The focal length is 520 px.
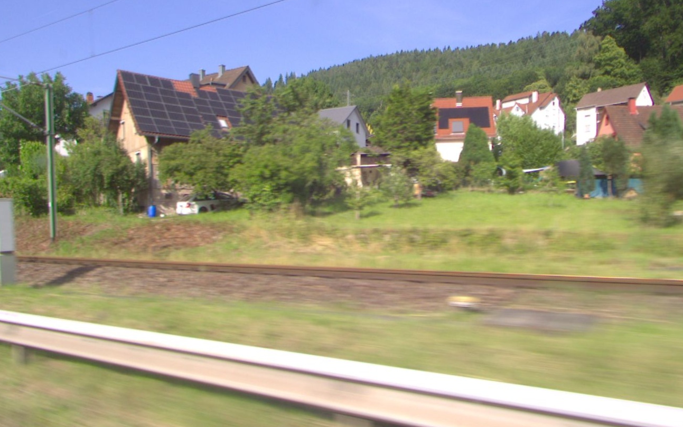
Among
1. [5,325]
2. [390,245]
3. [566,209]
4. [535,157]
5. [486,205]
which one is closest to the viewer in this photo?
[5,325]

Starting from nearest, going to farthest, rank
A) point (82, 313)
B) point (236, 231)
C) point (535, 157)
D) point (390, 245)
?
point (82, 313) → point (390, 245) → point (236, 231) → point (535, 157)

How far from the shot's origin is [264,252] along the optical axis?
1781cm

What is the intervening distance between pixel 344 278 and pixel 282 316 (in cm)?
310

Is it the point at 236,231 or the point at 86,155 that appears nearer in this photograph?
the point at 236,231

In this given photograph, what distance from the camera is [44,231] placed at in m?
27.4

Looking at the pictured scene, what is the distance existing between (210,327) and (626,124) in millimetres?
59648

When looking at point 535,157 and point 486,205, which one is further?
point 535,157

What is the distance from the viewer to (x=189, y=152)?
98.0 feet

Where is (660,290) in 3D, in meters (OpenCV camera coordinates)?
(4.20, 0.98, 6.64)

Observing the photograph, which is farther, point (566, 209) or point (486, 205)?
point (486, 205)

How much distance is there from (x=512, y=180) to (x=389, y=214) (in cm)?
1686

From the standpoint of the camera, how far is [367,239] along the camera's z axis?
17.6 meters

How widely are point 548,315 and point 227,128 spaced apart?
3466cm

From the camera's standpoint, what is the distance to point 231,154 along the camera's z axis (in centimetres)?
3068

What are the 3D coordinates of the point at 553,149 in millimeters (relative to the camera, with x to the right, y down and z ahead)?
(24136, -7002, 58318)

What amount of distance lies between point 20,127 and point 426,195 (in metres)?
35.6

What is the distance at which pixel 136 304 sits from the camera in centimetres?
784

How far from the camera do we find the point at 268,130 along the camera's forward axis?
29750 millimetres

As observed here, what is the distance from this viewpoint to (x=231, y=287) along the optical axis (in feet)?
30.4

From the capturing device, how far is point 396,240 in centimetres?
1709

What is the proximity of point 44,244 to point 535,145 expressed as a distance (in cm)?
5033

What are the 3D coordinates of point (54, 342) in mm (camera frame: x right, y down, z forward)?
(-2584, 1115, 4734)
